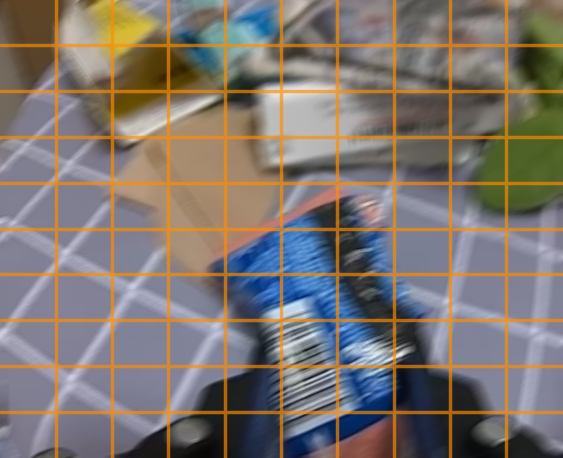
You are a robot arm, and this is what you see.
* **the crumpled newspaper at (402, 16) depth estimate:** 17cm.
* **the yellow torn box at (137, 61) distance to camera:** 19cm.
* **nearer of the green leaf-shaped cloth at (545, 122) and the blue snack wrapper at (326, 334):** The blue snack wrapper.
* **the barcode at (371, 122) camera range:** 17cm.
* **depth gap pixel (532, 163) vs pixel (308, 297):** 4cm.
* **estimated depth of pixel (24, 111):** 22cm.
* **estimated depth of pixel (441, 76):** 15cm.
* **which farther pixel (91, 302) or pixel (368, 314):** Pixel (91, 302).
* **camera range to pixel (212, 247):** 16cm.
